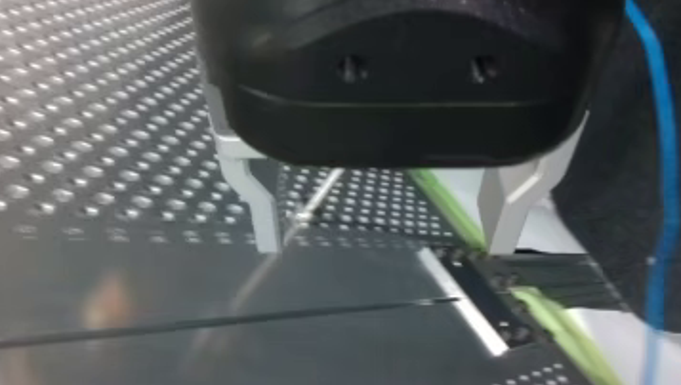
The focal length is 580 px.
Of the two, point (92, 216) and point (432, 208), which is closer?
point (92, 216)

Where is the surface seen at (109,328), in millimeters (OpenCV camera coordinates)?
(-91, 54, 228)

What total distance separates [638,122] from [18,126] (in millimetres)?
760

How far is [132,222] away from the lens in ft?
0.931

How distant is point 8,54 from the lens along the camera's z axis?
334 millimetres

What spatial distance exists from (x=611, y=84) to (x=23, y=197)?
0.807 metres

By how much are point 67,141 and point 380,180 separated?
0.908 ft

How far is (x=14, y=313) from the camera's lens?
0.209m

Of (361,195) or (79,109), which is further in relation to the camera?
(361,195)

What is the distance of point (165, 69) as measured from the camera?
0.436 metres

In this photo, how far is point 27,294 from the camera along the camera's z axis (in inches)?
8.60

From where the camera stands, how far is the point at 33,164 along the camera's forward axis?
0.902 feet

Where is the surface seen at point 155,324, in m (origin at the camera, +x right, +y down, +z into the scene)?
(-0.078, 0.056, 0.243)

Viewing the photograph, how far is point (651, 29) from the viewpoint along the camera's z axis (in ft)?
2.537

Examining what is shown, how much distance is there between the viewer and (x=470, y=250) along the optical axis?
1.674 feet

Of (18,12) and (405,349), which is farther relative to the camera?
(18,12)

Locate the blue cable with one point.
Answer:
[666, 212]

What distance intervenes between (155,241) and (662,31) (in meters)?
0.734
